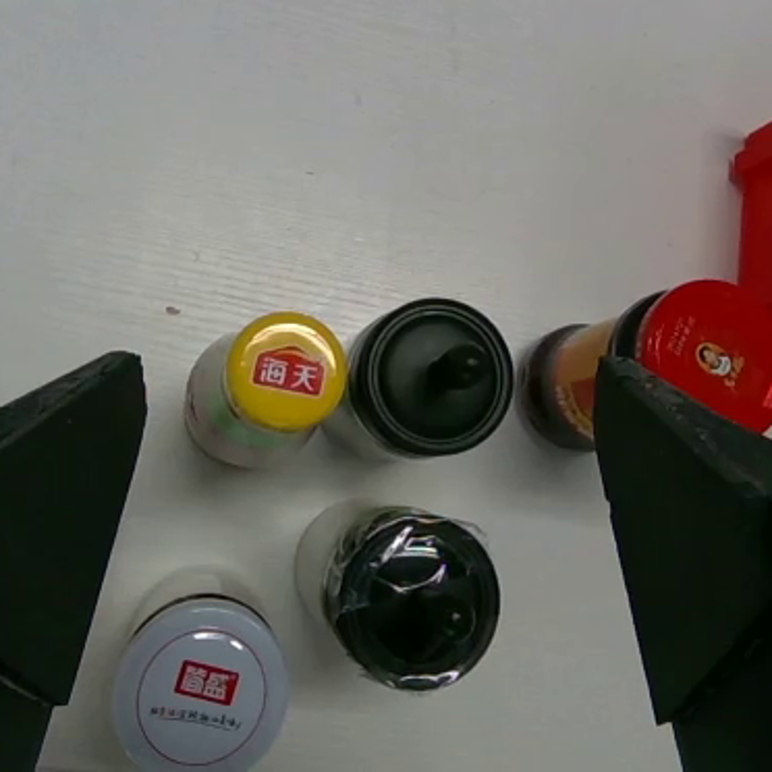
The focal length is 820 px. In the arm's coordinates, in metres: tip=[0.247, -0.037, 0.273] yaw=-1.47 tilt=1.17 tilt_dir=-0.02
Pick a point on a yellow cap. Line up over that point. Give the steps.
Yellow cap: at (287, 374)
Where the gripper would land: (298, 414)
Error right in the picture ≈ -0.004 m
Error up in the picture ≈ 0.010 m
Picture right, in the arm's axes = (cos(yaw), sin(yaw)) = (cos(-1.47), sin(-1.47)) = (0.101, -0.995)
Picture up, in the arm's axes = (-sin(yaw), cos(yaw)) = (0.995, 0.101)
Move = error right · picture right + error up · picture up = -0.004 · (0.101, -0.995) + 0.010 · (0.995, 0.101) = (0.010, 0.005) m
Target = tip + move = (0.247, -0.037) + (0.010, 0.005) = (0.257, -0.032) m
Distance to move = √(0.010² + 0.005²) = 0.011 m
Lined up before the move (within 0.02 m)? 0.011 < 0.02, so yes
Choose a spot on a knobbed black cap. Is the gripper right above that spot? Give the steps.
Knobbed black cap: at (430, 374)
Where the gripper would land: (298, 414)
Error right in the picture ≈ 0.060 m
Error up in the picture ≈ 0.023 m
Picture right, in the arm's axes = (cos(yaw), sin(yaw)) = (cos(-1.47), sin(-1.47)) = (0.101, -0.995)
Picture up, in the arm's axes = (-sin(yaw), cos(yaw)) = (0.995, 0.101)
Move = error right · picture right + error up · picture up = 0.060 · (0.101, -0.995) + 0.023 · (0.995, 0.101) = (0.029, -0.057) m
Target = tip + move = (0.247, -0.037) + (0.029, -0.057) = (0.276, -0.094) m
Distance to move = √(0.029² + (-0.057)²) = 0.064 m
Lined up (within 0.02 m)? 0.064 ≥ 0.02, so no
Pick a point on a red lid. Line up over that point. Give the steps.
Red lid: at (690, 360)
Where the gripper would land: (298, 414)
Error right in the picture ≈ 0.157 m
Error up in the picture ≈ 0.030 m
Picture right, in the arm's axes = (cos(yaw), sin(yaw)) = (cos(-1.47), sin(-1.47)) = (0.101, -0.995)
Picture up, in the arm's axes = (-sin(yaw), cos(yaw)) = (0.995, 0.101)
Move = error right · picture right + error up · picture up = 0.157 · (0.101, -0.995) + 0.030 · (0.995, 0.101) = (0.046, -0.153) m
Target = tip + move = (0.247, -0.037) + (0.046, -0.153) = (0.293, -0.190) m
Distance to move = √(0.046² + (-0.153)²) = 0.160 m
Lined up before the move (within 0.02 m)? 0.160 ≥ 0.02, so no
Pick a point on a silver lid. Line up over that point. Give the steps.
Silver lid: at (204, 685)
Where the gripper would land: (298, 414)
Error right in the picture ≈ -0.015 m
Error up in the picture ≈ -0.085 m
Picture right, in the arm's axes = (cos(yaw), sin(yaw)) = (cos(-1.47), sin(-1.47)) = (0.101, -0.995)
Picture up, in the arm's axes = (-sin(yaw), cos(yaw)) = (0.995, 0.101)
Move = error right · picture right + error up · picture up = -0.015 · (0.101, -0.995) + (-0.085) · (0.995, 0.101) = (-0.086, 0.006) m
Target = tip + move = (0.247, -0.037) + (-0.086, 0.006) = (0.161, -0.031) m
Distance to move = √((-0.086)² + 0.006²) = 0.086 m
Lined up before the move (within 0.02 m)? 0.086 ≥ 0.02, so no
